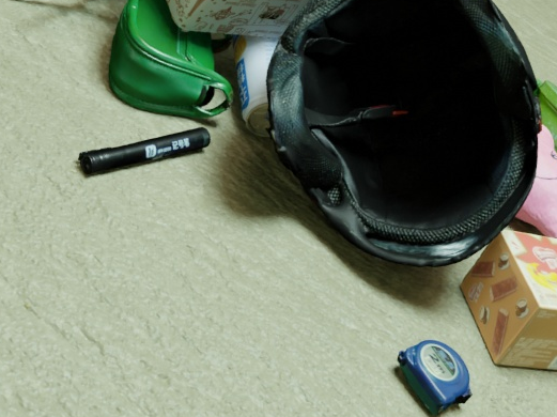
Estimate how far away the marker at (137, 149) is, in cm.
85.6
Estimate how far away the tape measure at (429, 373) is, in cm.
78.7
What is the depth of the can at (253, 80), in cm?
99.6
